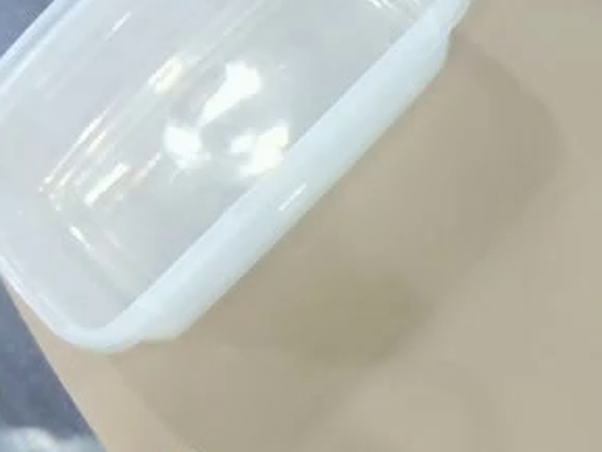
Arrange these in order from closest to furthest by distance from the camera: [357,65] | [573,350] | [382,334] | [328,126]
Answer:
1. [328,126]
2. [573,350]
3. [382,334]
4. [357,65]

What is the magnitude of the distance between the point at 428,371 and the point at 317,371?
0.07m

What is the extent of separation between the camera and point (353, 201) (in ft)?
1.71

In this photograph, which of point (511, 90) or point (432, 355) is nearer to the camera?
point (432, 355)

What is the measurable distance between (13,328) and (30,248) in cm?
122.0

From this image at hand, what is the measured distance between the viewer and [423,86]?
0.52 meters

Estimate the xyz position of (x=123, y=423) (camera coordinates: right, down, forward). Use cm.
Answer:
(-12.8, 13.7, 51.5)

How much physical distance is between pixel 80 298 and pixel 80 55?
17.5 centimetres

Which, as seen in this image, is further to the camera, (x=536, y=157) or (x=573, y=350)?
(x=536, y=157)

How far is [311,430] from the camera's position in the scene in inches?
19.04

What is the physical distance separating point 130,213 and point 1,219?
0.333 ft

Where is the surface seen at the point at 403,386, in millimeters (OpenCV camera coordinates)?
(65, 104, 478)

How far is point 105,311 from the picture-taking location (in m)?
0.49

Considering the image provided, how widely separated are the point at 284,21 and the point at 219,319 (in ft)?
0.74

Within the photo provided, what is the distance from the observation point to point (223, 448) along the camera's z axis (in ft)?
1.62

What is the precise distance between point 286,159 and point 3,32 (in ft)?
5.49

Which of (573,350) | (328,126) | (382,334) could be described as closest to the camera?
(328,126)

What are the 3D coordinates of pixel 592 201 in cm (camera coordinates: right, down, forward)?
(19.5, -1.8, 48.1)

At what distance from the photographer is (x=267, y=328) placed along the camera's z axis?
0.51m

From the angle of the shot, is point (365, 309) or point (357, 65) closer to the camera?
point (365, 309)

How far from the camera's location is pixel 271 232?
19.29 inches

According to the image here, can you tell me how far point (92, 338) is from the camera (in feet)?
1.37

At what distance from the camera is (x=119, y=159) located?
0.56m
